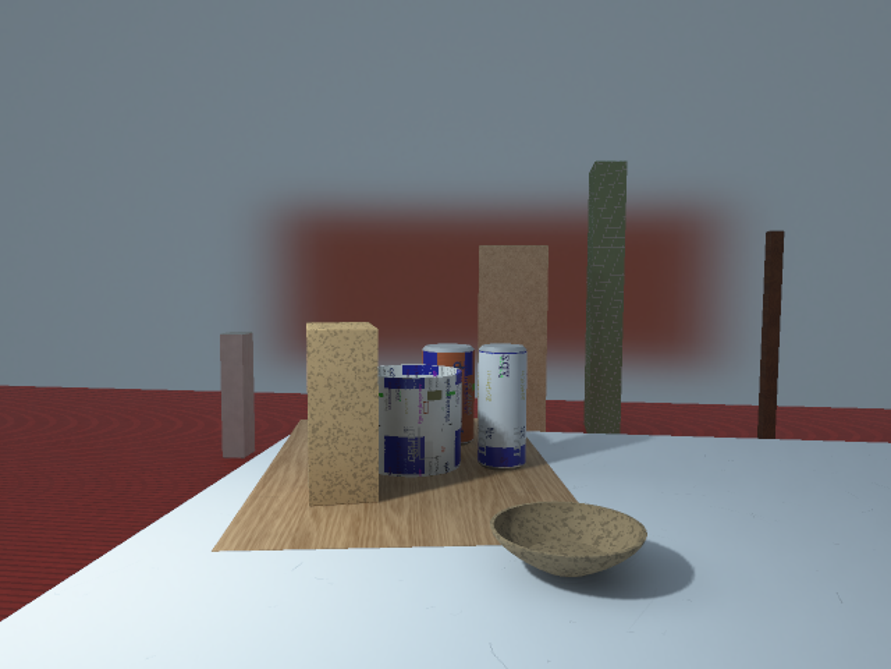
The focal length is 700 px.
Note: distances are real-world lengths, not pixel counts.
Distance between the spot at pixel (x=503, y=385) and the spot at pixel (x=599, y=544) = 248 mm
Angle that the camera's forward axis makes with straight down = 85 deg
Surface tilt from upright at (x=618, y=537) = 50 deg
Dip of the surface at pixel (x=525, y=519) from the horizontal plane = 45 deg
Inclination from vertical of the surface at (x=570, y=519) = 47 deg
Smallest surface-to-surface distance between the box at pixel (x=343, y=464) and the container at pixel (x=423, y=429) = 10 mm
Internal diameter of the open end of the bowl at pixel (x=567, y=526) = 107 mm
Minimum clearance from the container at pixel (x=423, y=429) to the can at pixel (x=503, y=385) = 19 mm
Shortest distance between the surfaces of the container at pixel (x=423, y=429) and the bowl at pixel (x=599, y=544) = 193 mm
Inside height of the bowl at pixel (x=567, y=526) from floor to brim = 22 mm
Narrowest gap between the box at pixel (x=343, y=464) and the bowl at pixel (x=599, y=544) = 149 mm
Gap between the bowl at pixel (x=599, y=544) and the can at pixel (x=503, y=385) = 189 mm
